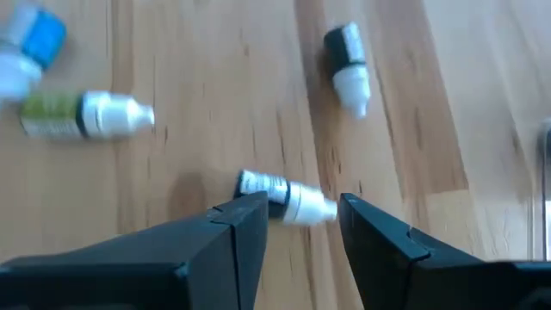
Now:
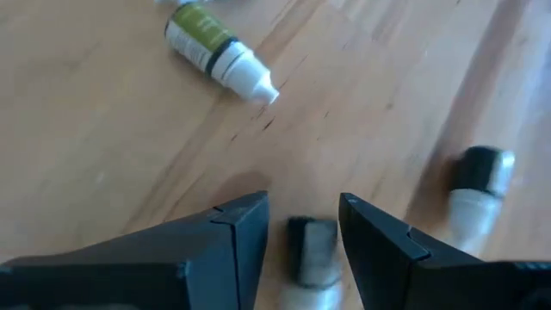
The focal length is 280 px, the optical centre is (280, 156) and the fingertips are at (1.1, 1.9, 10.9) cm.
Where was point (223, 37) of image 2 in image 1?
[73, 101]
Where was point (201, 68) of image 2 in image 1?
[78, 136]
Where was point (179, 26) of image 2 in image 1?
[32, 119]
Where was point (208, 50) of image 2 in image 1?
[70, 118]
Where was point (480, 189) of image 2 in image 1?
[346, 63]
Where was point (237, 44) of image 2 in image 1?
[88, 99]
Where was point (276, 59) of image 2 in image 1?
[134, 85]
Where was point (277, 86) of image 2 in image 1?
[150, 103]
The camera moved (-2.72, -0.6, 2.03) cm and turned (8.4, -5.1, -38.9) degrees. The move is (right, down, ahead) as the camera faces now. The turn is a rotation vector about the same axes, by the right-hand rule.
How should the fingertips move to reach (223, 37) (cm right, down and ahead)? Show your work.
Match in image 1: (73, 101)
Lens distortion: small
Without the rotation = (73, 101) rotated by (-8.4, 5.1, 38.9) degrees = (175, 43)
Parallax in x = 175 - 223 = -48 px
Pixels from centre = 175 - 280 = -105 px
Depth = (focal length · move right - pixels from centre · move ahead) / parallax = (280 · (-2.72) - (-105) · 2.03) / (-48) = (-761.6 - (-213.15)) / (-48) = -548.45 / (-48) = 11.4 cm
Right of the camera = (x - centre x) · depth / focal length = (223 - 280) · 11.4 / 280 = -2.3 cm
Down from the camera = (y - centre y) · depth / focal length = (37 - 156) · 11.4 / 280 = -4.8 cm
From the fingertips = (right, down, depth) - fingertips = (-2.3, -4.8, 11.4) - (1.1, 1.9, 10.9) = (-3.4, -6.7, 0.5) cm
Is that point where the fingertips would close? no
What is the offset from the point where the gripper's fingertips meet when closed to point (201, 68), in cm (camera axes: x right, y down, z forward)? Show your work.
Match in image 1: (78, 136)
Lens distortion: small
Without the rotation = (78, 136) rotated by (-8.4, 5.1, 38.9) degrees = (156, 69)
Parallax in x = 156 - 201 = -45 px
Pixels from centre = 156 - 280 = -124 px
Depth = (focal length · move right - pixels from centre · move ahead) / parallax = (280 · (-2.72) - (-124) · 2.03) / (-45) = (-761.6 - (-251.72)) / (-45) = -509.88 / (-45) = 11.3 cm
Right of the camera = (x - centre x) · depth / focal length = (201 - 280) · 11.3 / 280 = -3.2 cm
Down from the camera = (y - centre y) · depth / focal length = (68 - 156) · 11.3 / 280 = -3.6 cm
From the fingertips = (right, down, depth) - fingertips = (-3.2, -3.6, 11.3) - (1.1, 1.9, 10.9) = (-4.3, -5.5, 0.4) cm
Is that point where the fingertips would close? no
